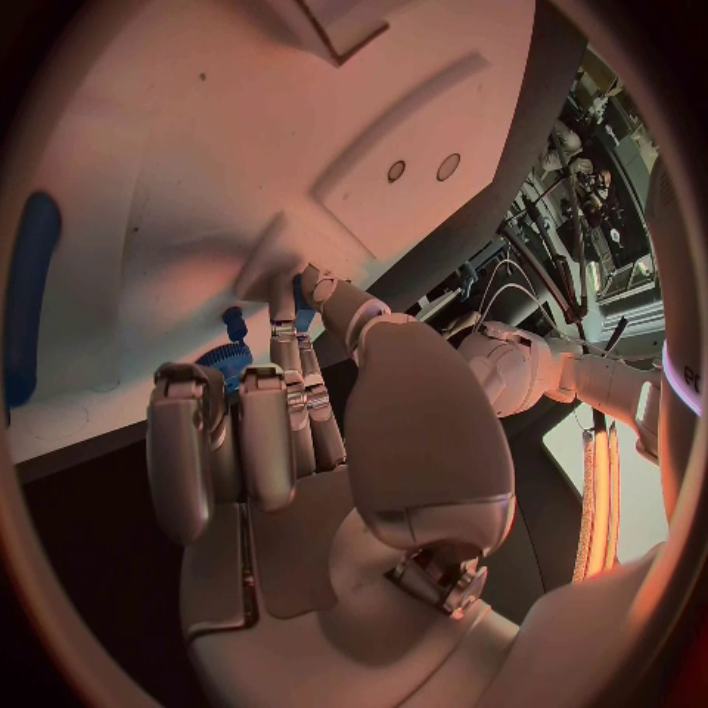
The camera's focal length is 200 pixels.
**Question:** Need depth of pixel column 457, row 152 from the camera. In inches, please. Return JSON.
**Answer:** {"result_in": 3.9}

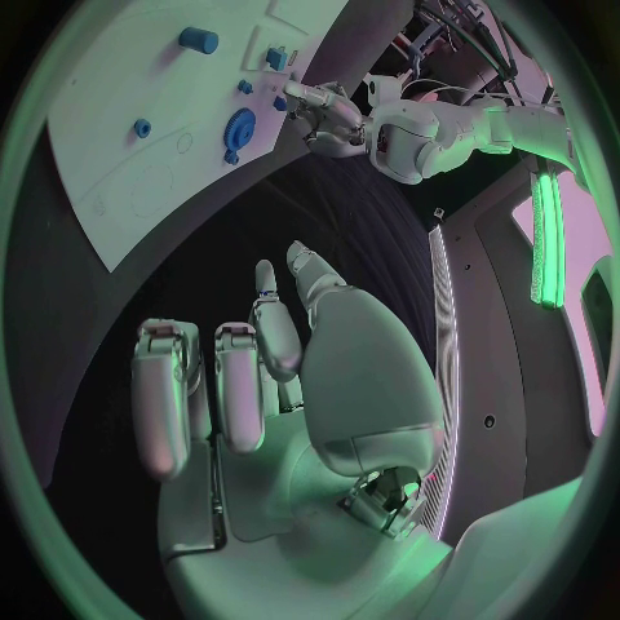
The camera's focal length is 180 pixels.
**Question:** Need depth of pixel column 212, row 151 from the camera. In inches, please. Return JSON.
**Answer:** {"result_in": 8.1}

